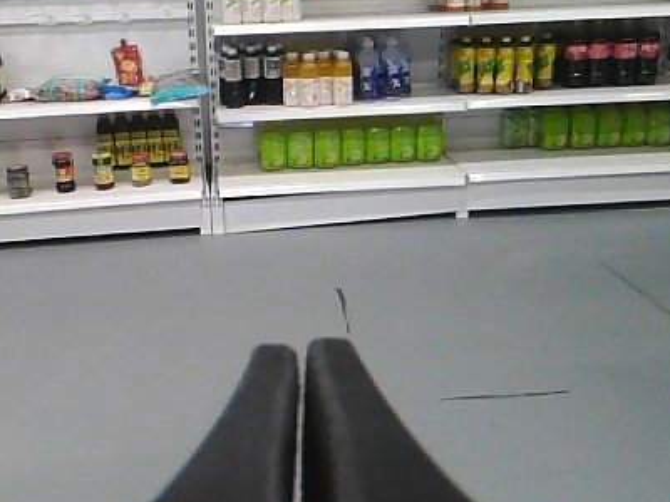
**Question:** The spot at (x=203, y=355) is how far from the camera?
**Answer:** It's roughly 2.06 m from the lens.

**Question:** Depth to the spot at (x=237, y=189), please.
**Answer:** Close to 2.84 m.

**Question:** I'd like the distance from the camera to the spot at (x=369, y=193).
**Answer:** Around 2.90 m.

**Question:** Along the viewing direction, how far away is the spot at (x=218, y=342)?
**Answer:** Somewhere near 2.13 m.

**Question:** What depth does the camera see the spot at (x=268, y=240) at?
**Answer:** Roughly 2.81 m from the viewpoint.

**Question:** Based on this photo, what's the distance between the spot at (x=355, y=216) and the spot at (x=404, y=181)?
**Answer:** They're about 0.21 m apart.

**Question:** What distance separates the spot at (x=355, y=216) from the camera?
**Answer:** That's 2.93 m.

